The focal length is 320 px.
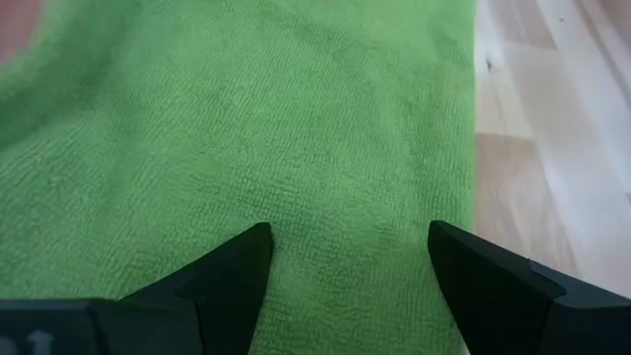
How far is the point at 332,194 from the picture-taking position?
0.384 feet

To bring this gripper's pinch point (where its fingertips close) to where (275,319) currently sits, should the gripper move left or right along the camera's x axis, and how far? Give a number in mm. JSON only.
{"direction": "left", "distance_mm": 23}

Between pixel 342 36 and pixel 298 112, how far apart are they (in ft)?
0.173

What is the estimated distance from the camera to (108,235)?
0.098 metres

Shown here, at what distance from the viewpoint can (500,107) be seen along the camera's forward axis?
163 millimetres

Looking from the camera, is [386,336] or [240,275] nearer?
[240,275]

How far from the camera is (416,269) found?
0.363ft

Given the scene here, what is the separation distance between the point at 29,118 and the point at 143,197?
1.93 inches

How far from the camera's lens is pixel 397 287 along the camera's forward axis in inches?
4.21

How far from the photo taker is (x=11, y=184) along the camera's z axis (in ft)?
0.321

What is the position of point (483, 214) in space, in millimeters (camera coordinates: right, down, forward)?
(69, 14, 133)

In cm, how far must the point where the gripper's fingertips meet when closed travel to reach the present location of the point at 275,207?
2.7

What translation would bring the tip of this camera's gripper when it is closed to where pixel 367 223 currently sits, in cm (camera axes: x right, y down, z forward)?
(0.7, -0.4, 0.5)

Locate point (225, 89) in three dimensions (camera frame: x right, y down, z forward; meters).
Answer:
(-0.038, -0.038, 0.131)

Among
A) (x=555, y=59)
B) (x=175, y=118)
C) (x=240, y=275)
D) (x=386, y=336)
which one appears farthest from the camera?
(x=555, y=59)

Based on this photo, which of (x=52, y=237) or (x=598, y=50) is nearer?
(x=52, y=237)

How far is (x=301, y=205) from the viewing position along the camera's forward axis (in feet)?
0.372

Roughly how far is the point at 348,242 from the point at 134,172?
3.03 inches

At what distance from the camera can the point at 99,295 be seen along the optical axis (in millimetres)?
92

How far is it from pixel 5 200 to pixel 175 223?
5.0 centimetres

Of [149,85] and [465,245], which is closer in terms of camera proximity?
[465,245]

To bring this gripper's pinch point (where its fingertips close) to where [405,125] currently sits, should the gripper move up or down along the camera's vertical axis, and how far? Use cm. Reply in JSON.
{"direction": "up", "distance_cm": 4.3}

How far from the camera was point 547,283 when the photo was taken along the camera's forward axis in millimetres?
63

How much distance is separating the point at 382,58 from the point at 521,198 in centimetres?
9.0

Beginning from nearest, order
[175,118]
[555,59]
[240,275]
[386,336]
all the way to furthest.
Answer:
[240,275], [386,336], [175,118], [555,59]

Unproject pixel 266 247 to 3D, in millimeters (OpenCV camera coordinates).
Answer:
(-16, 20, 99)

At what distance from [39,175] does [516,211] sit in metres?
0.179
